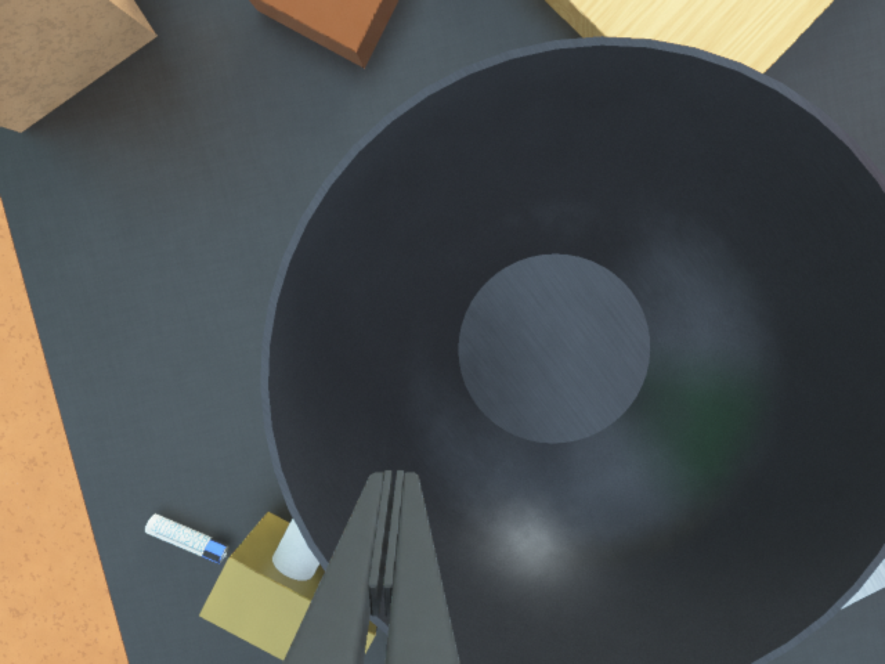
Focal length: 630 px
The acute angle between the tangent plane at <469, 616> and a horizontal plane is 75°.
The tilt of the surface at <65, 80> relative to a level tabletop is 90°.
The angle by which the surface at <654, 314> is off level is 35°.
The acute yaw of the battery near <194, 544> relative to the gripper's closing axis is 23°.
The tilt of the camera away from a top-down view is 6°.
